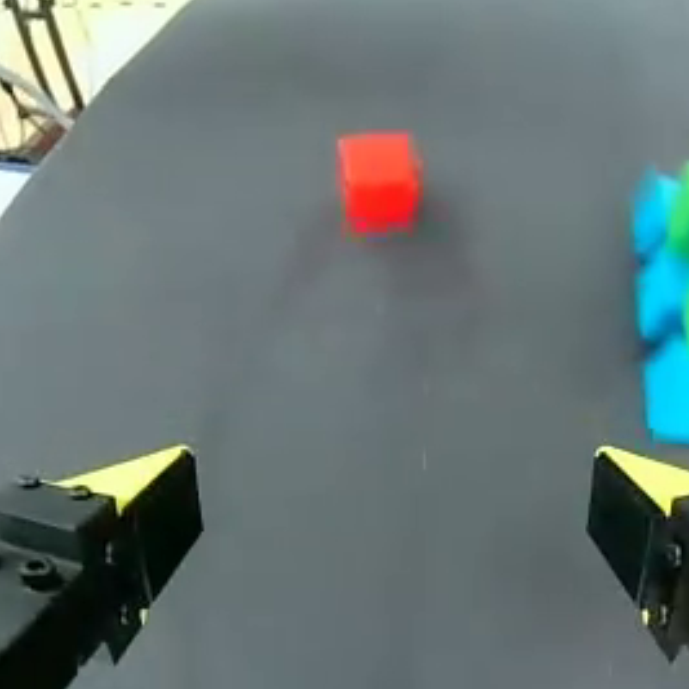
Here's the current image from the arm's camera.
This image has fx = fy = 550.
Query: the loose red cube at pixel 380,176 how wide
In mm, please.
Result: Around 34 mm
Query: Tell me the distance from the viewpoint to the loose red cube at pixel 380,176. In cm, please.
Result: Around 22.8 cm
